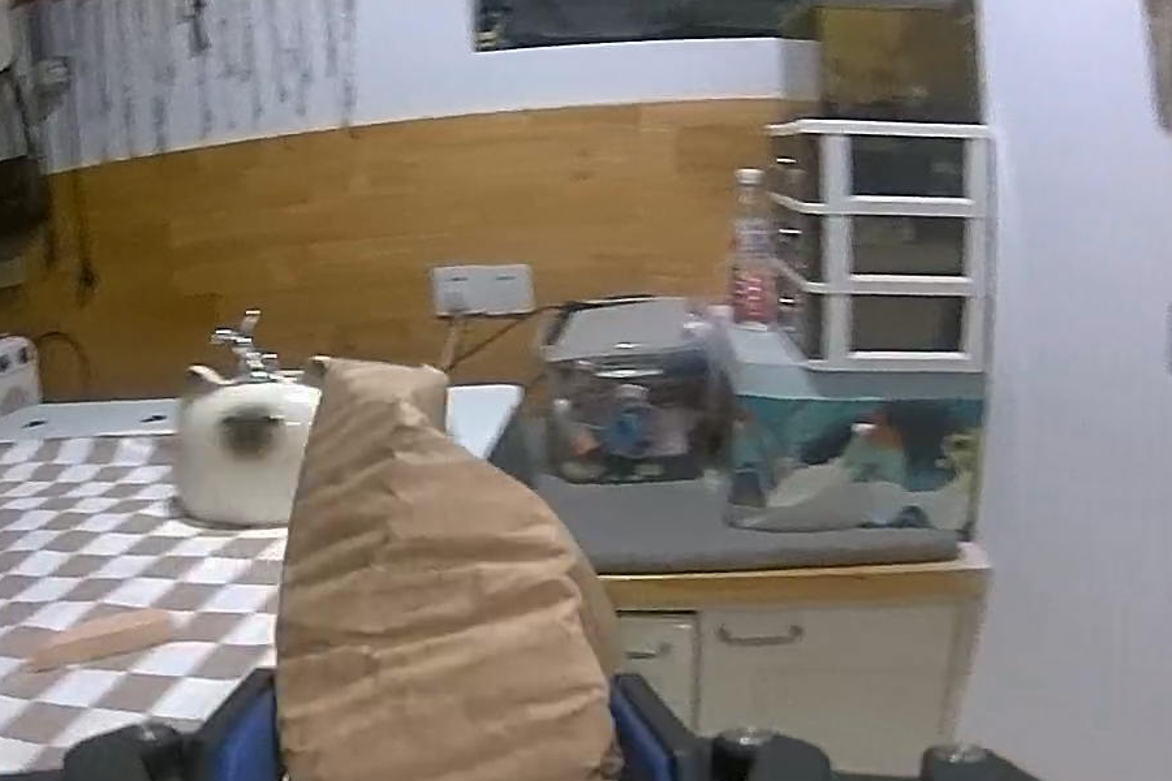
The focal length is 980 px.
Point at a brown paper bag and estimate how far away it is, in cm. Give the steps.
Position in the image: (444, 641)
Edge pixels: (277, 680), (615, 631)
Apparent size = √((615 - 277)² + (680 - 631)²) = 342 px
True size ≈ 4.5 cm
Depth = focal length · true size / apparent size = 980 · 4.5 / 342 = 12.9 cm
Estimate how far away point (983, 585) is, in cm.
104.8
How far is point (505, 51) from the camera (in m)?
1.569
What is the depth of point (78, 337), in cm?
185.0
